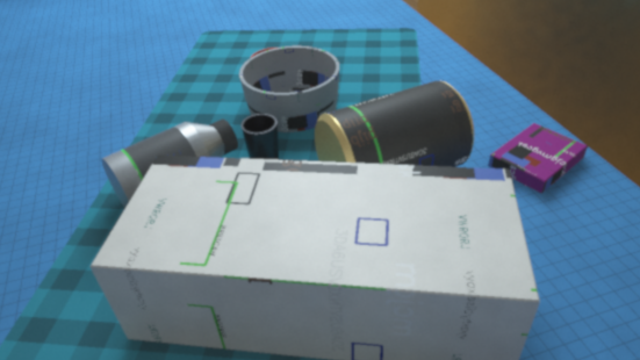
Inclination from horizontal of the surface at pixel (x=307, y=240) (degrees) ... 0 deg
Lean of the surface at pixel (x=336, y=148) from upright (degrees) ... 1 deg
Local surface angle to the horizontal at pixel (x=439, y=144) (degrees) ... 71 deg
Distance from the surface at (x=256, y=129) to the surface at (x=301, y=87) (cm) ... 11.6 centimeters
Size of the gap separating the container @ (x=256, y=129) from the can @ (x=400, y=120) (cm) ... 3.9 centimeters
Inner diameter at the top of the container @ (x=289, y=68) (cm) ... 9.3 centimeters
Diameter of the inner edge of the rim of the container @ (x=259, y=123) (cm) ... 2.9 centimeters
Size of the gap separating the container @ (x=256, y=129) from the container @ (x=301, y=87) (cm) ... 2.2 centimeters
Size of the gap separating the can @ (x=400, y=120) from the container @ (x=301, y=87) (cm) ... 5.7 centimeters
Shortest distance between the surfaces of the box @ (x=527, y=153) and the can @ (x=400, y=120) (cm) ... 2.5 centimeters
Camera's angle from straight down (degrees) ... 50 deg
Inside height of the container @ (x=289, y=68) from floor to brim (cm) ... 4.3 centimeters
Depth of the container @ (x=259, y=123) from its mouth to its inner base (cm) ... 3.2 centimeters
